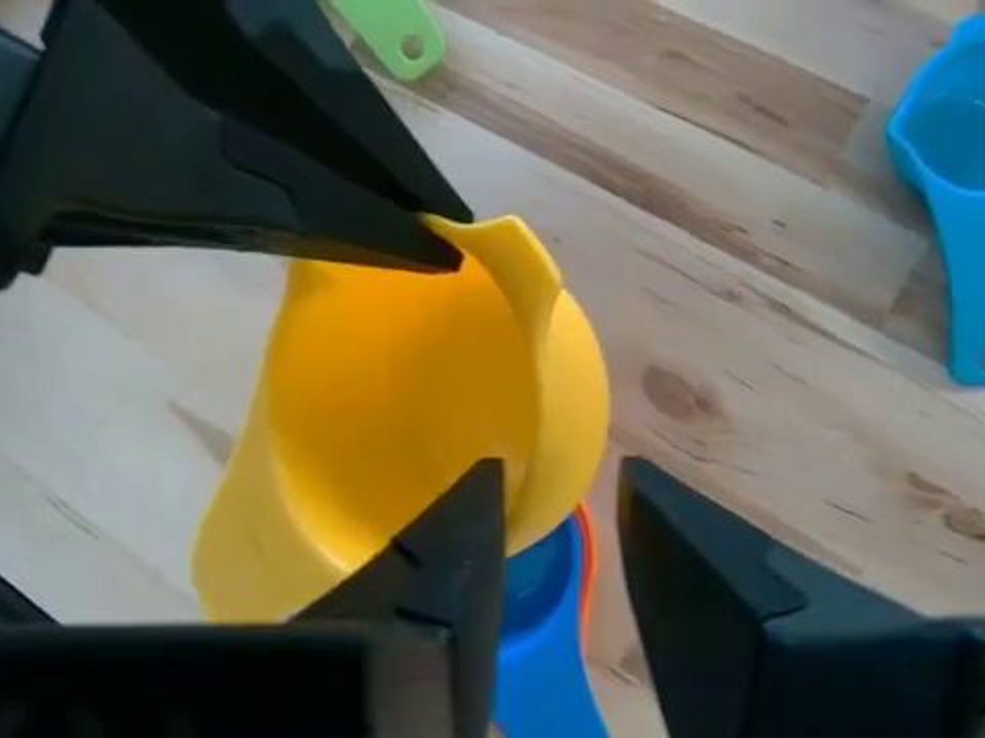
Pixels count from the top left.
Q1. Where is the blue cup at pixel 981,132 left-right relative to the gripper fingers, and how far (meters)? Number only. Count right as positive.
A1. +0.179

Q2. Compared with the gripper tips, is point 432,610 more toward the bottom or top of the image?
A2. Bottom.

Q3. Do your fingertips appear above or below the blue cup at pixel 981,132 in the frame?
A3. Below.

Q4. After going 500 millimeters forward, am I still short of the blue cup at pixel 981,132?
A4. No.

